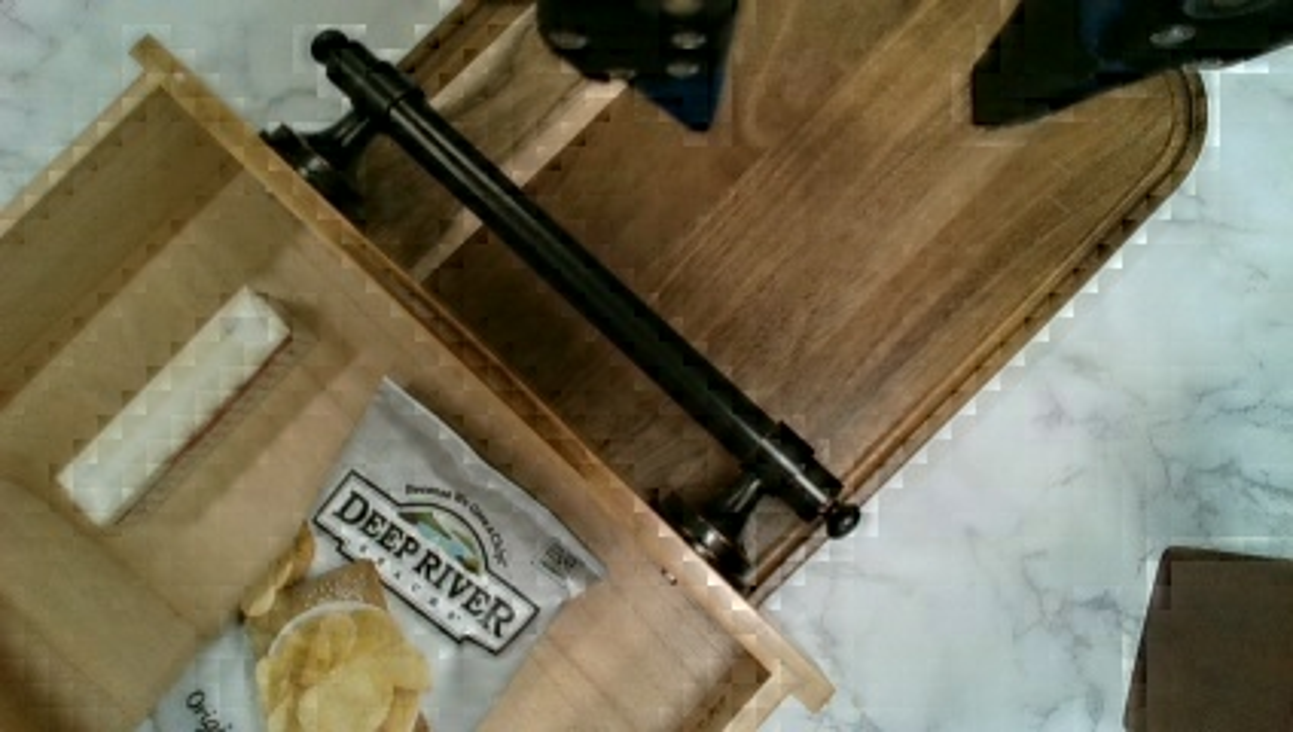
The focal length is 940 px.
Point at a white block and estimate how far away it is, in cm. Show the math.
Location: (169, 410)
Edges: (77, 505), (269, 309)
Span in pixels = √((269 - 77)² + (505 - 309)²) = 274 px
Real span ≈ 11.2 cm
Distance = focal length · real span / span in pixels = 940 · 11.2 / 274 = 38.4 cm
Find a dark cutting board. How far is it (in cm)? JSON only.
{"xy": [916, 260], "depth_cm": 44.6}
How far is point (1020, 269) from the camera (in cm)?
44.2
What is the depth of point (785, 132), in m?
0.458
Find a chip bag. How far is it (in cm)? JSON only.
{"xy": [413, 581], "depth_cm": 39.0}
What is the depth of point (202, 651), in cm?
41.8
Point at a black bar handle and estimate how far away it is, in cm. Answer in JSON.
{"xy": [580, 282], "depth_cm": 38.1}
